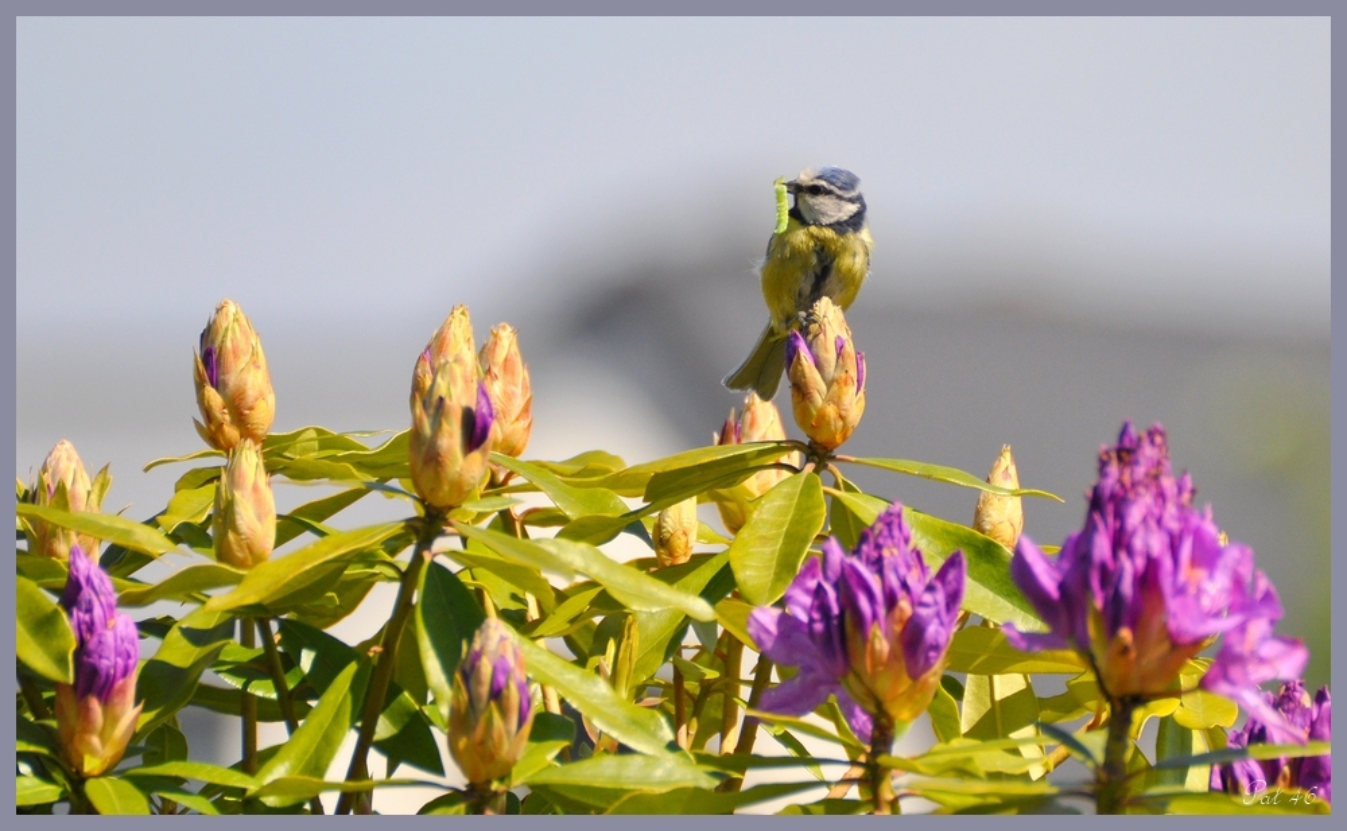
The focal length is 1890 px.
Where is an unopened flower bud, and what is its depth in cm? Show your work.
Pixel: (97, 672)
Opposite edges: (92, 559), (97, 775)
Apparent size = √((97 − 92)² + (775 − 559)²) = 216 px
Physical size ≈ 8.4 cm
Depth = focal length × physical size / apparent size = 1890 × 8.4 / 216 = 73.5 cm
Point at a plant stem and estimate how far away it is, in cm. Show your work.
Pixel: (388, 655)
Opposite edges: (342, 811), (434, 509)
Apparent size = √((434 − 342)² + (811 − 509)²) = 316 px
Physical size ≈ 12.7 cm
Depth = focal length × physical size / apparent size = 1890 × 12.7 / 316 = 76.0 cm
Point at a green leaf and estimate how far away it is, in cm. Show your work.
Pixel: (948, 477)
Opposite edges: (843, 458), (1064, 501)
Apparent size = √((1064 − 843)² + (501 − 458)²) = 225 px
Physical size ≈ 10.5 cm
Depth = focal length × physical size / apparent size = 1890 × 10.5 / 225 = 88.2 cm
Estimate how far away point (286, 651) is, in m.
0.845
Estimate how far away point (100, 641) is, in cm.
72.9
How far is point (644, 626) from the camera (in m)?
0.858
